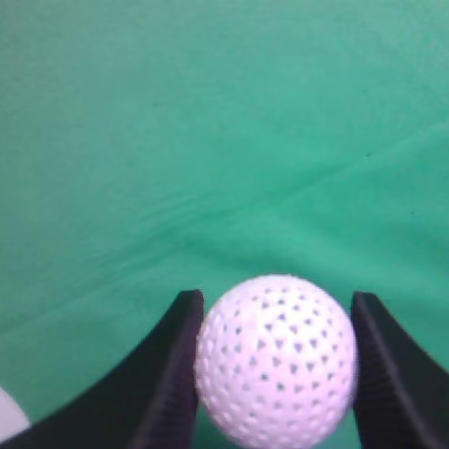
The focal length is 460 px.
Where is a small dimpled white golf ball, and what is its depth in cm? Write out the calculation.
Position in the image: (277, 357)
Opposite edges: (195, 362), (355, 362)
Span in the image = 355 - 195 = 160 px
Real span ≈ 3.5 cm
Distance from the camera = focal length · real span / span in the image = 460 · 3.5 / 160 = 10.1 cm
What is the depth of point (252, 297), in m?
0.105
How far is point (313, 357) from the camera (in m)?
0.097
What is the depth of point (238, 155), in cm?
22.1
